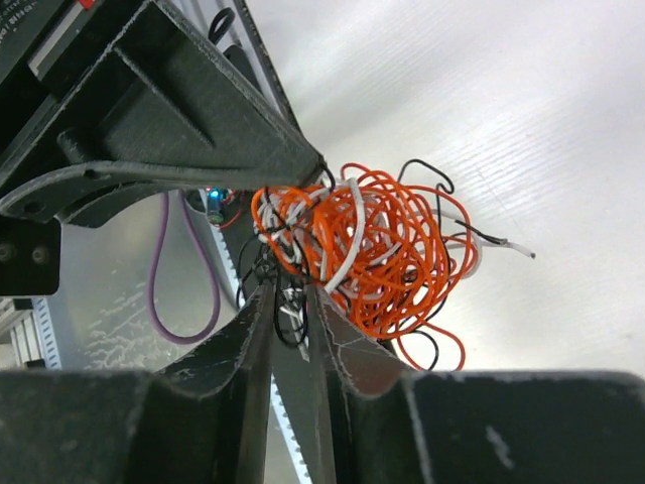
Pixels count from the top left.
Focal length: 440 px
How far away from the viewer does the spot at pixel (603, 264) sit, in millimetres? Around 296 mm.
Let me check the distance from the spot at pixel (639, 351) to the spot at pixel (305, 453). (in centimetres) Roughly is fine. Looks like 27 cm.
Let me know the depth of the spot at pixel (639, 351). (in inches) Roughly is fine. It's about 11 in away.
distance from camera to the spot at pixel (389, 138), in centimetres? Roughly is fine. About 37 cm from the camera.
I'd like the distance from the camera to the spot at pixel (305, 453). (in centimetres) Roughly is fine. Roughly 39 cm from the viewpoint.
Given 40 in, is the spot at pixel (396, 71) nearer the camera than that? Yes.
